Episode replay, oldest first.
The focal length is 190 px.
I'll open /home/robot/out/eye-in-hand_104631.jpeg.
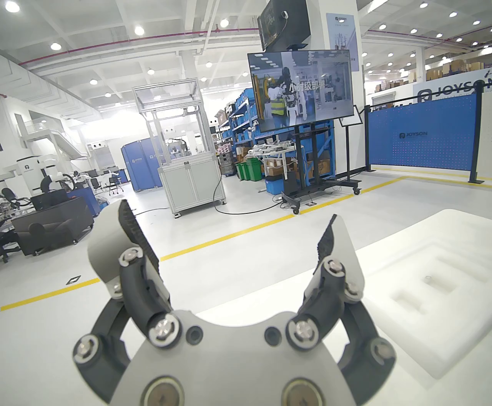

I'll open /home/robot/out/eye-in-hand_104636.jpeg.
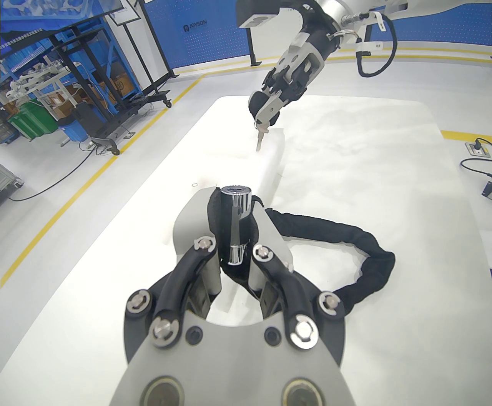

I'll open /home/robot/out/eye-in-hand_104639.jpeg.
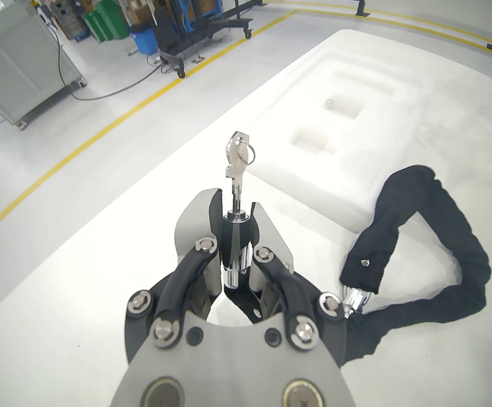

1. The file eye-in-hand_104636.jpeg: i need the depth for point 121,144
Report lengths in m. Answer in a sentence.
Its depth is about 1.9 meters.
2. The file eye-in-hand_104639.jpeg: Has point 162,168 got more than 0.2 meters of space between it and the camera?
Yes
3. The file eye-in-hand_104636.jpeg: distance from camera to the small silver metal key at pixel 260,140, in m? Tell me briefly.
About 0.3 meters.
